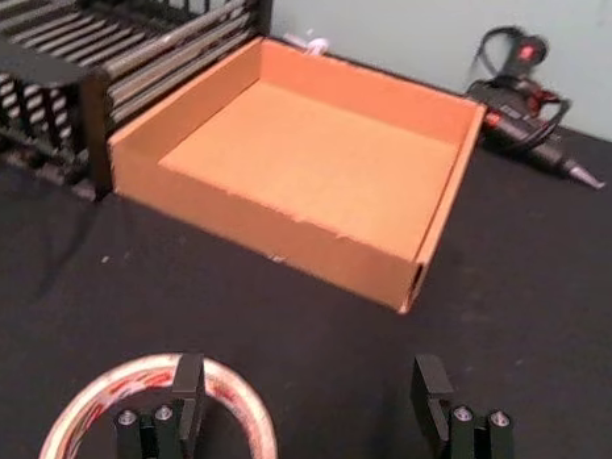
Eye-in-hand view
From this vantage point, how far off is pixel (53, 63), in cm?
27.2 cm.
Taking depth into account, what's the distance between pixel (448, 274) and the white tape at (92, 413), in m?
0.206 m.
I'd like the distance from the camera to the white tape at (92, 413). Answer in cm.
22.0 cm.
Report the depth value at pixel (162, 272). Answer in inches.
11.3 in.
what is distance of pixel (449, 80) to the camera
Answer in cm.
51.3 cm.
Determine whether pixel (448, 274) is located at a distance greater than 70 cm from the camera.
No.
